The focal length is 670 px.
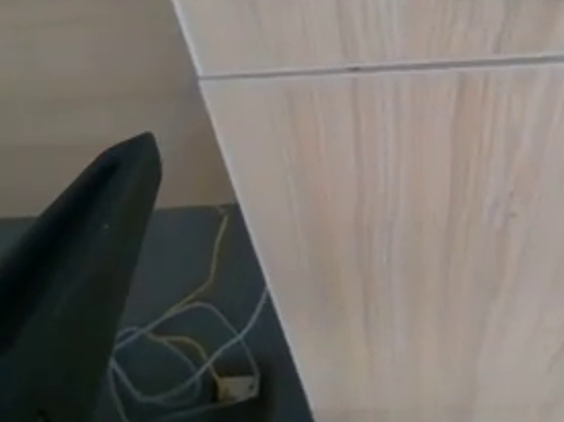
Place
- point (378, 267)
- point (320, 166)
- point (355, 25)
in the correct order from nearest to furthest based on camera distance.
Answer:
point (355, 25), point (320, 166), point (378, 267)

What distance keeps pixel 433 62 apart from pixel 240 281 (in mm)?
886

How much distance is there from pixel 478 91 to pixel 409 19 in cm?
9.0

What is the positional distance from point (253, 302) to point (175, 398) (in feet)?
0.68

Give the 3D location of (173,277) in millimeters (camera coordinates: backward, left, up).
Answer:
(-1301, 198, -124)

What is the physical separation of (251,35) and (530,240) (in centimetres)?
37.7

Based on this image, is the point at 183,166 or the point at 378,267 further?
the point at 183,166

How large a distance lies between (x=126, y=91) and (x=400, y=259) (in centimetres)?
64.4

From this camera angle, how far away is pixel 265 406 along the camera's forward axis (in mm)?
1154

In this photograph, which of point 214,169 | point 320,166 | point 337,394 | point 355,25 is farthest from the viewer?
point 214,169

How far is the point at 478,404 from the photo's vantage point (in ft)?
3.40

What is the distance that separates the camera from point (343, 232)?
0.62 meters

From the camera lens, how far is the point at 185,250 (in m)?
1.32

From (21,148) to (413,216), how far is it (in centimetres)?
90.1

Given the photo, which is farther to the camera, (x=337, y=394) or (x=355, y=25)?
(x=337, y=394)

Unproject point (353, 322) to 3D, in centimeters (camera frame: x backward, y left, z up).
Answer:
(-77.8, -8.4, -12.9)

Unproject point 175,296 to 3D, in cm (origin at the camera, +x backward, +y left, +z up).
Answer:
(-128.2, 19.2, -15.6)

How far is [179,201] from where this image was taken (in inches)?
53.98

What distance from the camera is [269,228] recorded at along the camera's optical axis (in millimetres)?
610

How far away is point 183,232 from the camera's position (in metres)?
1.34

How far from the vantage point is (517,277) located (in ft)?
2.31

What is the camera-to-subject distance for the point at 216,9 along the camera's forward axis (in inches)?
15.67

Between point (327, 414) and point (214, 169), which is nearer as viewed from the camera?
point (327, 414)
